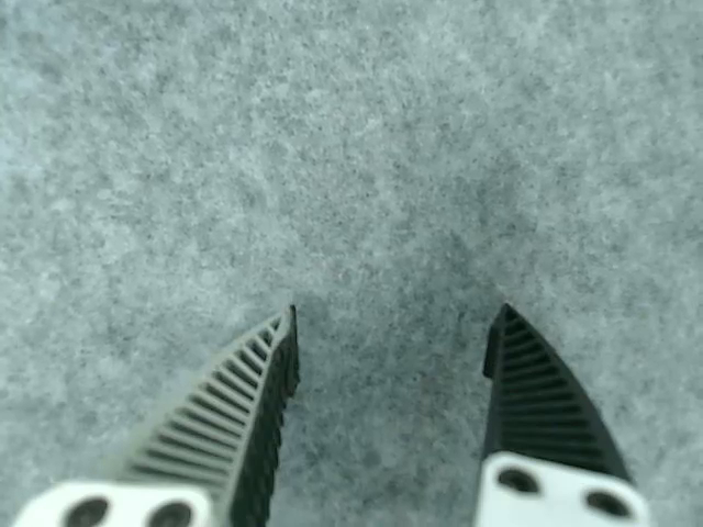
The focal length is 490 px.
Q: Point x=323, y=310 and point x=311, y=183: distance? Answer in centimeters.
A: approx 2.9 centimeters
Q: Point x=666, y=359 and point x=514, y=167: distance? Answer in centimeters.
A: approx 7.1 centimeters
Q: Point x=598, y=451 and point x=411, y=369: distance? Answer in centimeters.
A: approx 5.0 centimeters
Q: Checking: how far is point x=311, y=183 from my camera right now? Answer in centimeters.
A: It's about 11.3 centimeters away.
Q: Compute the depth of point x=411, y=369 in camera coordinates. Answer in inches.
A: Point x=411, y=369 sits about 4.8 inches away.
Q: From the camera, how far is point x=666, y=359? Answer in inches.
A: I'd estimate 5.5 inches.
